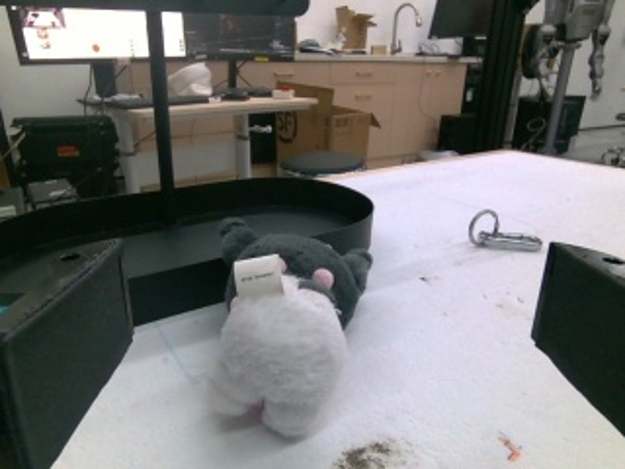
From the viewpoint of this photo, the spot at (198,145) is 1.97 meters away.
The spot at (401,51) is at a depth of 3.42 meters.
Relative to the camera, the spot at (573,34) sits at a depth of 3.17 meters.
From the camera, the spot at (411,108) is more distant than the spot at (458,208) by 2.91 meters.
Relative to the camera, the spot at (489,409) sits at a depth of 0.18 meters.
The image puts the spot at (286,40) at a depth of 1.95 meters.
